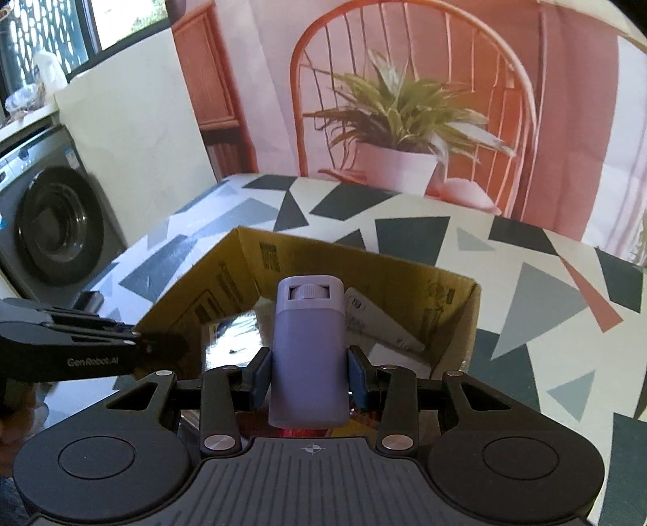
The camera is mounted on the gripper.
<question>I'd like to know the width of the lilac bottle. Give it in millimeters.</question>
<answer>Best guess: 32 millimeters.</answer>
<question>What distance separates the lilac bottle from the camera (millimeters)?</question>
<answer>Its depth is about 126 millimeters.</answer>
